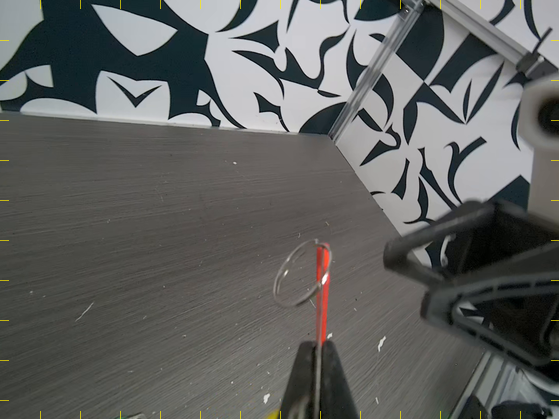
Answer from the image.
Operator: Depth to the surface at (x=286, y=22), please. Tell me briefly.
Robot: The camera is 57.3 cm from the surface at (x=286, y=22).
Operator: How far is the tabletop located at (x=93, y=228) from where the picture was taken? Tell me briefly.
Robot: Maybe 40.5 cm.
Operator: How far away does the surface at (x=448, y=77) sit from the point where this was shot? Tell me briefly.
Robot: Around 61.3 cm.
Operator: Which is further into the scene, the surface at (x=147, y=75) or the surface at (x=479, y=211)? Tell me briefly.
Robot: That would be the surface at (x=147, y=75).
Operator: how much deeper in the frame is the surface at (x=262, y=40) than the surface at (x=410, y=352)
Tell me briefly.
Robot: 10.9 cm, approximately.
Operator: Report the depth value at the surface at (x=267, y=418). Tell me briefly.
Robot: 33.6 cm from the camera.
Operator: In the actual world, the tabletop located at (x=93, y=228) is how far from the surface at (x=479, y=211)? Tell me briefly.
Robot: approx 46.1 cm
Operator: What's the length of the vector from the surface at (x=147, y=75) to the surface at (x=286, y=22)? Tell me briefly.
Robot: 30.6 cm
